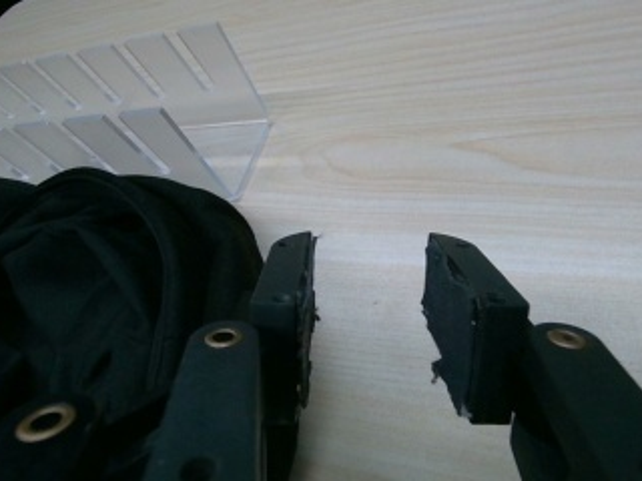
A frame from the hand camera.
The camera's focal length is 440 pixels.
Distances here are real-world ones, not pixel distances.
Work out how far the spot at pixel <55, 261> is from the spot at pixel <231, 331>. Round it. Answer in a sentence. In the real scene, the spot at pixel <55, 261> and the spot at pixel <231, 331> are separated by 7 in, point to point.
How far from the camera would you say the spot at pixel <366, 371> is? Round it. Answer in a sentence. Measured from the camera, the spot at pixel <366, 371> is 7 in away.
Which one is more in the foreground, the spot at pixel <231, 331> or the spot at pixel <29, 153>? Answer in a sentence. Between the spot at pixel <231, 331> and the spot at pixel <29, 153>, the lens is nearest to the spot at pixel <231, 331>.
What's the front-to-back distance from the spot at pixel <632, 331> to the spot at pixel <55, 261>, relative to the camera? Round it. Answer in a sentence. The depth offset of the spot at pixel <55, 261> relative to the spot at pixel <632, 331> is 2 in.
